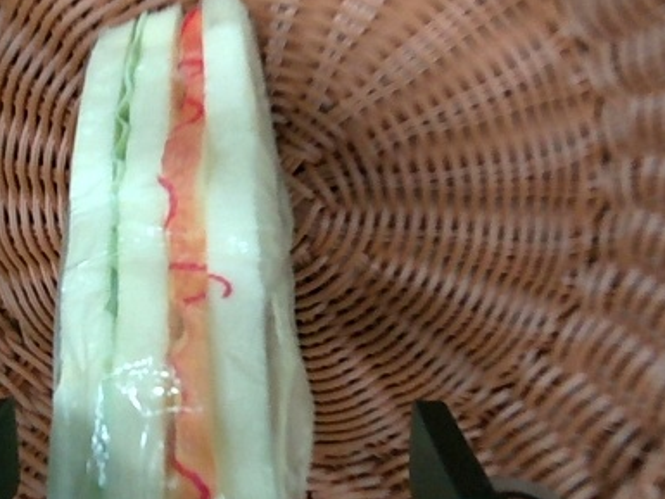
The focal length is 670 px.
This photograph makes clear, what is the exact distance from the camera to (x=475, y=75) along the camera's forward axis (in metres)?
0.202

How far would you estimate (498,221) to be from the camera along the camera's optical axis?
0.218 m

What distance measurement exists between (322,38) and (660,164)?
0.337 feet

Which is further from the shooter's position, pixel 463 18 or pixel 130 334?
pixel 463 18

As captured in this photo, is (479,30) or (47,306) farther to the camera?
(47,306)

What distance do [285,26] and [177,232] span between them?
8.2 centimetres

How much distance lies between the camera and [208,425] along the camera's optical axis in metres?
0.140

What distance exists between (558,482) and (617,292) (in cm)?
6.1

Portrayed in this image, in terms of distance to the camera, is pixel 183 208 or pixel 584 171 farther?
pixel 584 171

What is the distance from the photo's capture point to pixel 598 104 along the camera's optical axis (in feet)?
0.666

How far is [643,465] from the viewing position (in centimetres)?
20.3

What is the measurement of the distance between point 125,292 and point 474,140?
0.116m

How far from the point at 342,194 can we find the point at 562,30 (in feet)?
0.267

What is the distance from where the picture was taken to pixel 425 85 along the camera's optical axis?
0.663 feet

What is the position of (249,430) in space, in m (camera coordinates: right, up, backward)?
(-0.018, -0.038, -0.142)

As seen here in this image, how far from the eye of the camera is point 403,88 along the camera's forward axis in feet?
0.664

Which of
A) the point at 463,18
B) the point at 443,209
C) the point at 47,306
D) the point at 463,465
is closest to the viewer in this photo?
the point at 463,465

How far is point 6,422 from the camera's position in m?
0.140

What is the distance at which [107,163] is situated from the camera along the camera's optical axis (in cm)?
16.2

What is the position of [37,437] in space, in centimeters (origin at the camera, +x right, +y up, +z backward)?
(-10.8, -6.9, -24.1)

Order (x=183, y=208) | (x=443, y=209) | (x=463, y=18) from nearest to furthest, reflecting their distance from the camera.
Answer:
1. (x=183, y=208)
2. (x=463, y=18)
3. (x=443, y=209)

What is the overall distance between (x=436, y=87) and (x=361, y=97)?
0.022m

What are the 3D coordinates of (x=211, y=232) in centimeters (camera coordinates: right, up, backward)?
(-2.8, 0.4, -15.2)
